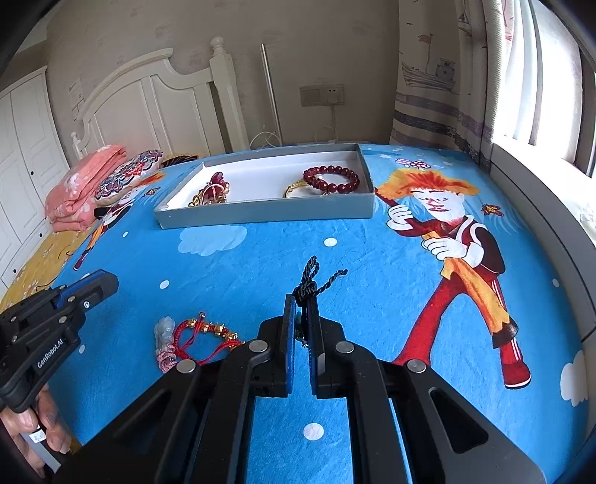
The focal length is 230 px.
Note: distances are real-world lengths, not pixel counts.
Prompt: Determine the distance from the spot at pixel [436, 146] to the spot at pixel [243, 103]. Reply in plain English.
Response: That's roughly 77.9cm.

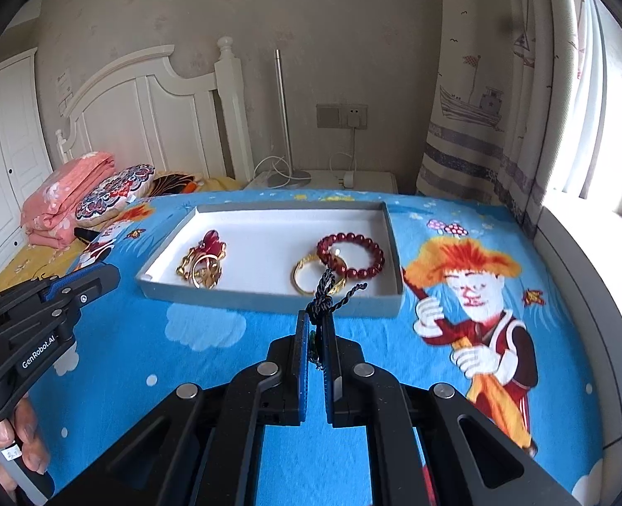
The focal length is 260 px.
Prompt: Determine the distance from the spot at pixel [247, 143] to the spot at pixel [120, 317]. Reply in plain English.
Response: That's roughly 79.9cm.

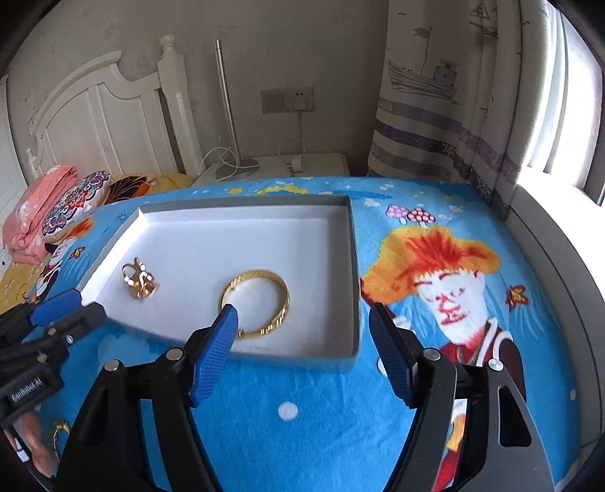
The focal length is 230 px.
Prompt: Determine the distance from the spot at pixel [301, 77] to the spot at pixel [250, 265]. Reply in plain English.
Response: That's roughly 69.3cm.

